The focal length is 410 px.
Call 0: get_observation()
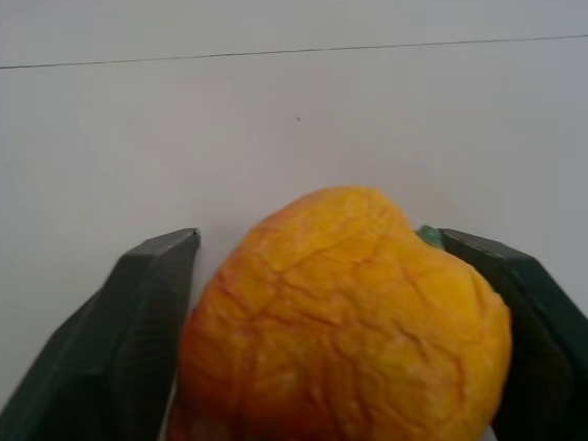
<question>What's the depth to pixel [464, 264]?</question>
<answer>7cm.</answer>
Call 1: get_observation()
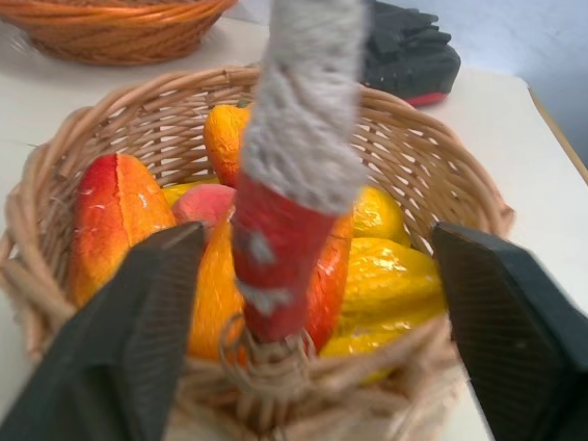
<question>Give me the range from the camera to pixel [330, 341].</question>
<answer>17cm.</answer>
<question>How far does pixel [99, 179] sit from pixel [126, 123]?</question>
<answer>5cm.</answer>
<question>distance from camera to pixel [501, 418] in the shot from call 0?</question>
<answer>7cm.</answer>
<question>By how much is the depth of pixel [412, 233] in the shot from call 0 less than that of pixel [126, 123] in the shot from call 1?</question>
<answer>15cm.</answer>
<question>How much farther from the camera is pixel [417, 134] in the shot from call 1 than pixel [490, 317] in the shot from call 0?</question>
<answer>17cm.</answer>
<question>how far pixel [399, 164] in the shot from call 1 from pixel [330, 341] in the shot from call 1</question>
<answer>12cm.</answer>
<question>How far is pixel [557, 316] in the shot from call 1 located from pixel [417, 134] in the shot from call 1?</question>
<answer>18cm.</answer>
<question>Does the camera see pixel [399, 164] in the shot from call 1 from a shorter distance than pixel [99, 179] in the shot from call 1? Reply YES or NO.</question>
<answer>NO.</answer>
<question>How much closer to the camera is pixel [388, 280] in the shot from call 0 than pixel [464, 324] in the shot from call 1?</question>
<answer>2cm.</answer>
